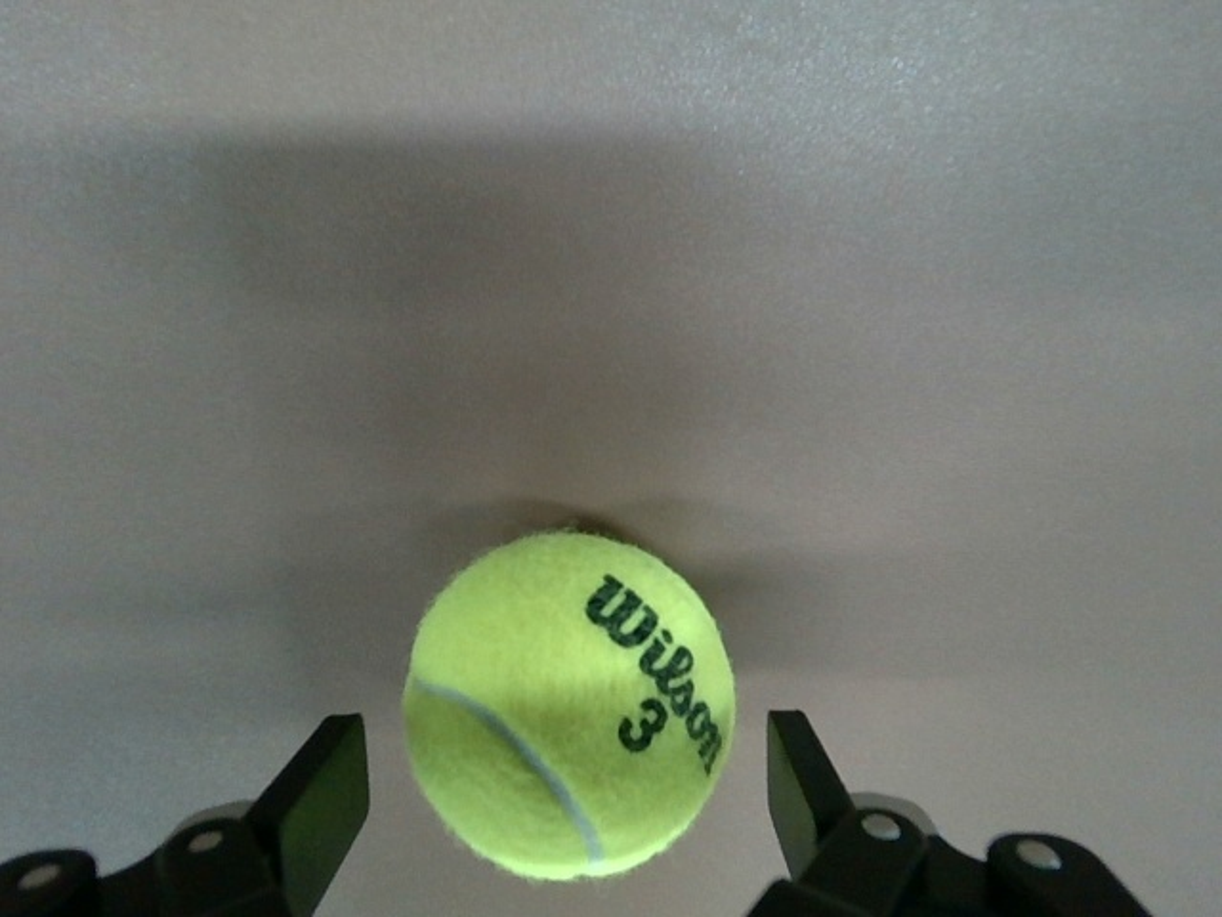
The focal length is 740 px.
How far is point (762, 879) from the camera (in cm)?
22.3
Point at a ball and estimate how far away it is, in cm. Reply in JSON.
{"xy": [569, 688], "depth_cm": 12.8}
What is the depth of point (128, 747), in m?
0.204
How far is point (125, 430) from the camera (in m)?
0.167
